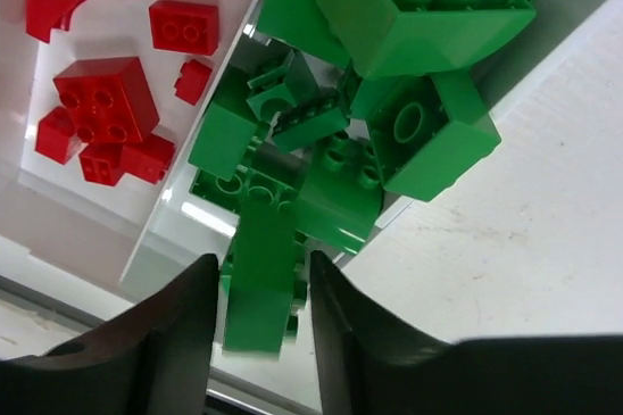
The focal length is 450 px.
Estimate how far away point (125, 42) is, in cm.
18.7
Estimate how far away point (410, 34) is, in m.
0.107
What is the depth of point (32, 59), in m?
0.197
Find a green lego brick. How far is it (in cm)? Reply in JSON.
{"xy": [415, 7], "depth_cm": 10.9}
